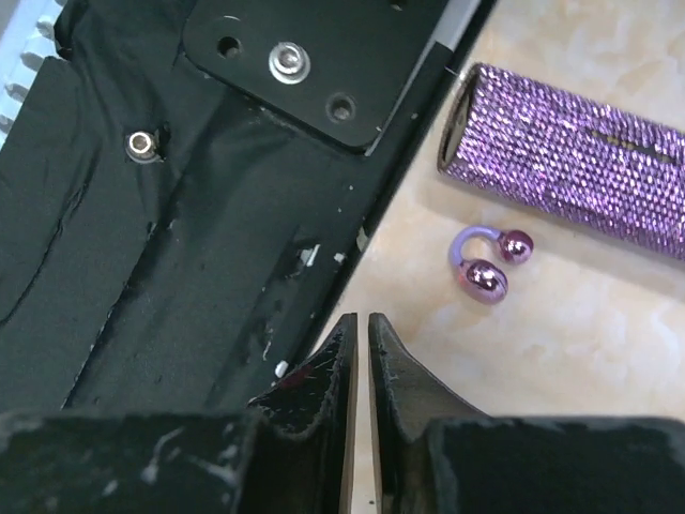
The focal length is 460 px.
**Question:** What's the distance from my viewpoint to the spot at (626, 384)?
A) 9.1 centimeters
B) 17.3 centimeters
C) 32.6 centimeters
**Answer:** B

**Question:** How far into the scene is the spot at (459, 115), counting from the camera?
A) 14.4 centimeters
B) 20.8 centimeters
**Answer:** A

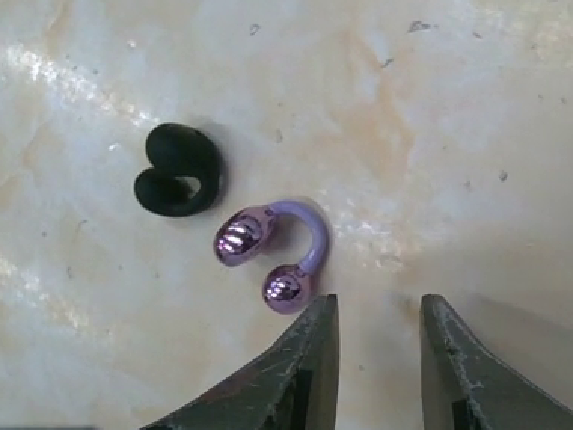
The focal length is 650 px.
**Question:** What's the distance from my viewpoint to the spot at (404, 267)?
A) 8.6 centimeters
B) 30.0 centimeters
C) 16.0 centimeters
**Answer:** C

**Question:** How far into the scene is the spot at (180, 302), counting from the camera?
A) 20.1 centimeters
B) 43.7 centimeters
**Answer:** A

